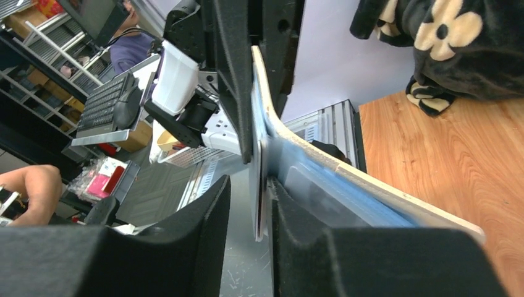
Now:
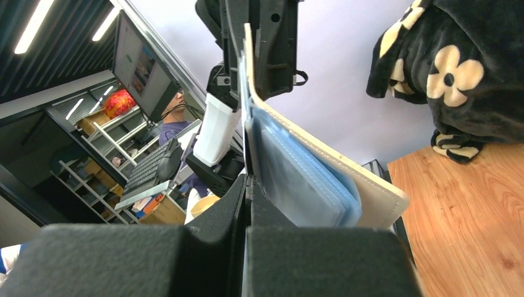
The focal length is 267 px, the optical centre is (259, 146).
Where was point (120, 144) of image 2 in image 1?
[67, 50]
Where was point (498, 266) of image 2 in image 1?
hidden
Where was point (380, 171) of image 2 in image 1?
[351, 111]
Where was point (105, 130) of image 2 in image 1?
[43, 32]
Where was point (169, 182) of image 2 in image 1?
[128, 131]
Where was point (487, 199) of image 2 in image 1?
[446, 157]
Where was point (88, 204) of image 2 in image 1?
[42, 117]
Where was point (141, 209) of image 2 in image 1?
hidden
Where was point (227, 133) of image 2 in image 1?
[191, 87]
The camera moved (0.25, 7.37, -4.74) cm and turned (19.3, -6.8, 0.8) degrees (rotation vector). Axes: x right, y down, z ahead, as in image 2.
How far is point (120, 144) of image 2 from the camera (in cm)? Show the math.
Match in image 1: (67, 50)
Lens distortion: small
Corrected for the turn = (67, 50) rotated by (-19.3, 6.8, -0.8) degrees = (120, 149)
Disparity in y = 149 - 144 = 5 px, too small to triangulate
Depth ~ 413.4 cm
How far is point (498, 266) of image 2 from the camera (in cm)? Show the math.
Match in image 1: hidden, so can't triangulate
Depth ~ 36.4 cm
